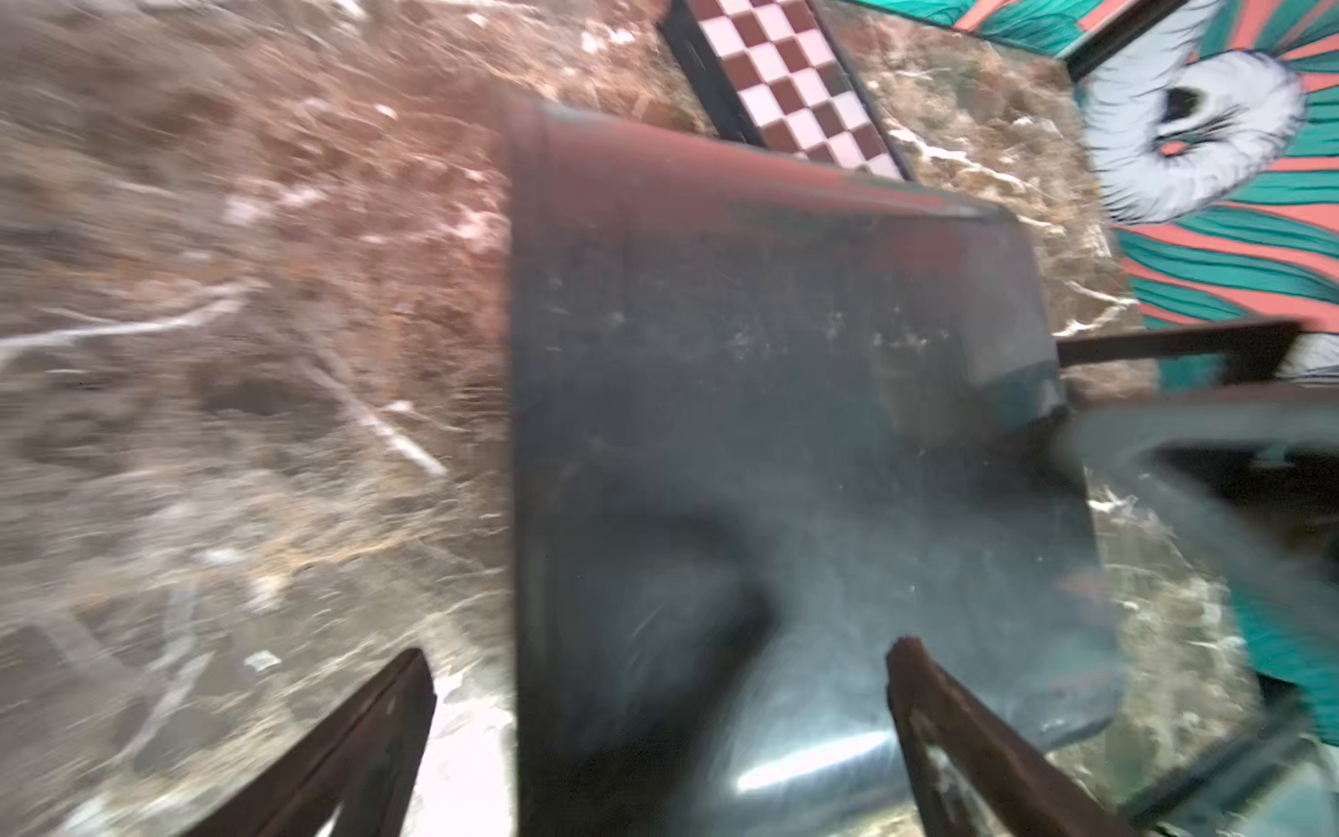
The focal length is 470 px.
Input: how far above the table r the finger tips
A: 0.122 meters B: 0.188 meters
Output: B
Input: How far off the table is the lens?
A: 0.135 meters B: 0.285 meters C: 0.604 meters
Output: B
